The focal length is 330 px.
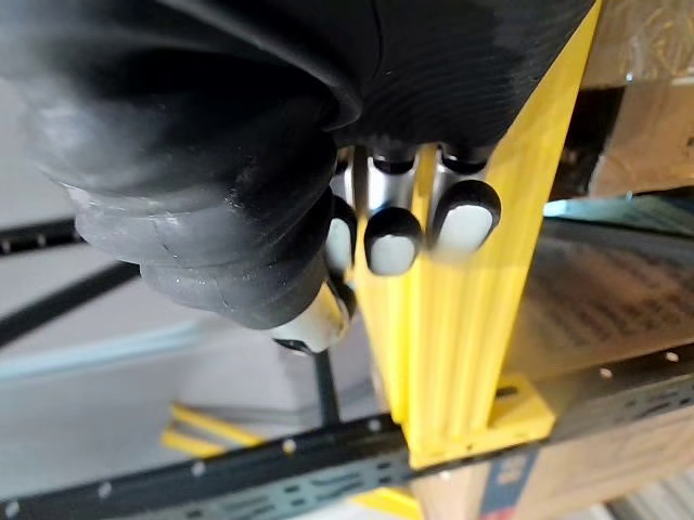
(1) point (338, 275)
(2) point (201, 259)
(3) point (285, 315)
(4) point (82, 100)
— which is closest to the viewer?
(4) point (82, 100)

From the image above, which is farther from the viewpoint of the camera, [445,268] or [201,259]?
[445,268]

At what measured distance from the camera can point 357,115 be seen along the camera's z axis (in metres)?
0.066

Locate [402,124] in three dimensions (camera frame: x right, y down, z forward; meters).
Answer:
(0.016, -0.038, 0.083)

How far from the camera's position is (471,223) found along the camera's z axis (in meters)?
0.105

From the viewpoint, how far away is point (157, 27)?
0.036 metres

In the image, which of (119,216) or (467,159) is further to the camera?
(467,159)

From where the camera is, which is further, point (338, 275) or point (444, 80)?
point (338, 275)

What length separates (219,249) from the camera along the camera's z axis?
5.8cm

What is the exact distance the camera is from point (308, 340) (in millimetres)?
114

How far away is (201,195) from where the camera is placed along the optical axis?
5.0cm

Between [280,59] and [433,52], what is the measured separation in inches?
1.23

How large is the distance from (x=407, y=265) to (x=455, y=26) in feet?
0.248

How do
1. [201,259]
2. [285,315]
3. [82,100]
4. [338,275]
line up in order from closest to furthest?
[82,100], [201,259], [285,315], [338,275]

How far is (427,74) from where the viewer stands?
0.067m

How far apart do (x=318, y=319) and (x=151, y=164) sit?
0.073 m

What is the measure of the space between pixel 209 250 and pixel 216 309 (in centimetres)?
2.1

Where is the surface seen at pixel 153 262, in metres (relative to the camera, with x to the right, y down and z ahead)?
(-0.034, -0.002, 0.061)

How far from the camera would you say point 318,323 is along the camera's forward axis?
0.360 ft

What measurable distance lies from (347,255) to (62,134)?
9.1 cm

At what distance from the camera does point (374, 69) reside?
0.064m

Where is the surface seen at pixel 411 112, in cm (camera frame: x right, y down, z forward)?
(1.7, -3.9, 7.9)
